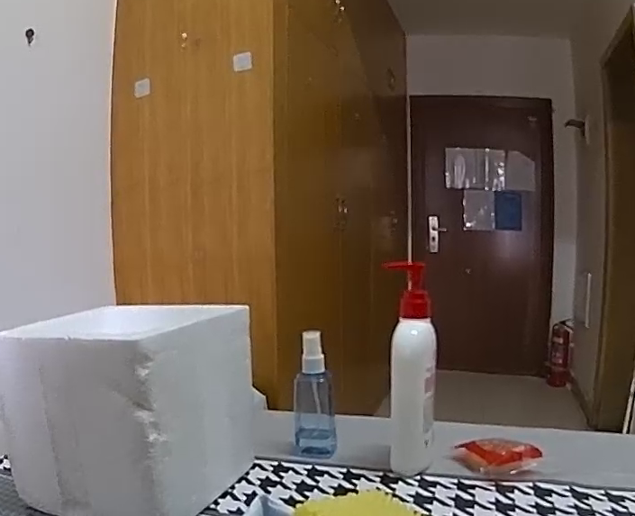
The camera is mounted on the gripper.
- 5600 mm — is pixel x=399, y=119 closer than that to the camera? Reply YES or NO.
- YES
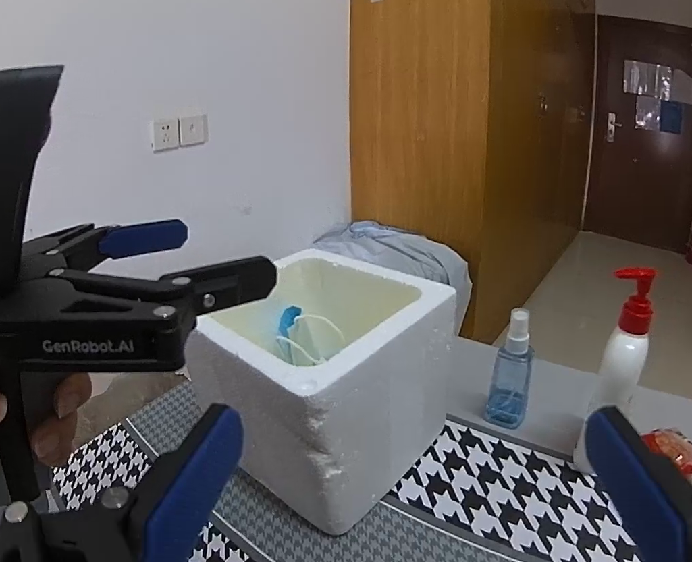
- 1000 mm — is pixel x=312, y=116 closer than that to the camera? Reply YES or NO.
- NO
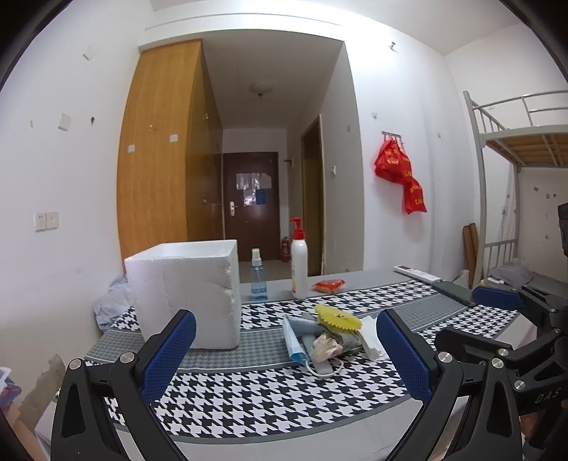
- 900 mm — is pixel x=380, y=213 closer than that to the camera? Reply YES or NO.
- NO
